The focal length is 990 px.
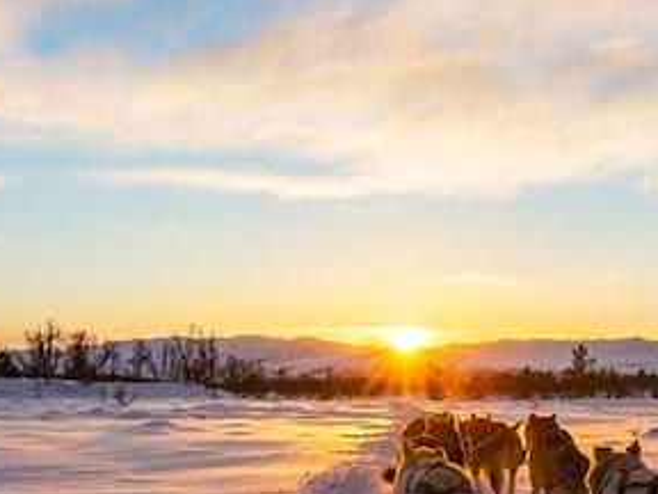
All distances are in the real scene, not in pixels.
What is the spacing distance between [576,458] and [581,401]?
154 ft

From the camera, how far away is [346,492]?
1343cm

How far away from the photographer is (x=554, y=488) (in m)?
9.56

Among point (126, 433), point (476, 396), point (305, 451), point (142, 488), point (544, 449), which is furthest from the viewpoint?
point (476, 396)

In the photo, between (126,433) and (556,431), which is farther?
(126,433)

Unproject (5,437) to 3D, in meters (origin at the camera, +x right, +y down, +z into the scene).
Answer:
(-7.67, 4.58, 24.24)

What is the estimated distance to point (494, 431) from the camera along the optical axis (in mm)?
12310

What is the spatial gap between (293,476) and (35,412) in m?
27.4

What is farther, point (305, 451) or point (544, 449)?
point (305, 451)

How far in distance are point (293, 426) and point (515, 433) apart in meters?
19.3

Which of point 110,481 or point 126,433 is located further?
point 126,433

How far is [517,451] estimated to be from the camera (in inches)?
473

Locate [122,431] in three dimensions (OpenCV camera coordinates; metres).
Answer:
(-5.55, 5.01, 27.23)

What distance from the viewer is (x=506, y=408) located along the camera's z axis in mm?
49197

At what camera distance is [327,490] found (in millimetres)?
13525

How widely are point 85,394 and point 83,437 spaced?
38.7 m

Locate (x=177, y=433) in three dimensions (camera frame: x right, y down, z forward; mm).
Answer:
(-3985, 4959, 26528)

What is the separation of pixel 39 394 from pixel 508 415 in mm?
33565

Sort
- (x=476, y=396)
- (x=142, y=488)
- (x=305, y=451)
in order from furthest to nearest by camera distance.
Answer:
(x=476, y=396)
(x=305, y=451)
(x=142, y=488)

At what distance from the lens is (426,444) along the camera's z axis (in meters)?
10.5

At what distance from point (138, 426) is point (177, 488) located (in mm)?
14913

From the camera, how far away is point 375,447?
21.4 meters

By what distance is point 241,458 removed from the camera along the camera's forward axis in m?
19.2
